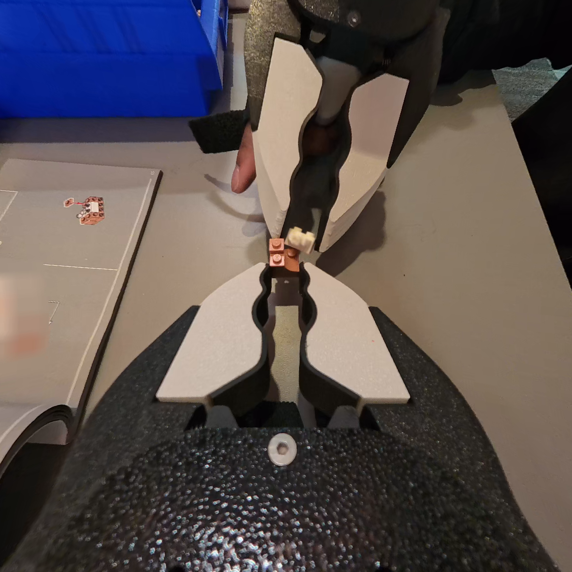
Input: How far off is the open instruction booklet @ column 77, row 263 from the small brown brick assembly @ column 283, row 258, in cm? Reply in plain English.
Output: The straight-line distance between the small brown brick assembly @ column 283, row 258 and the open instruction booklet @ column 77, row 263 is 15.0 cm.
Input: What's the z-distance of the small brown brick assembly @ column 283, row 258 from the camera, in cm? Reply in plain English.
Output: Seen from the camera, the small brown brick assembly @ column 283, row 258 lies at a depth of 13.0 cm.
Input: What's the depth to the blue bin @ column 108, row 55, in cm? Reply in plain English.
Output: From where the picture was taken, the blue bin @ column 108, row 55 is about 17.9 cm away.
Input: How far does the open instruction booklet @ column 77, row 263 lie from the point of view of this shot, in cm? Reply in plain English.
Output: The open instruction booklet @ column 77, row 263 has a depth from the camera of 16.9 cm.
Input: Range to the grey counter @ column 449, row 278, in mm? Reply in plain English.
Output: Seen from the camera, the grey counter @ column 449, row 278 lies at a depth of 177 mm.
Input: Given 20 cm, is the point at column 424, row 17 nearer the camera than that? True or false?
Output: true
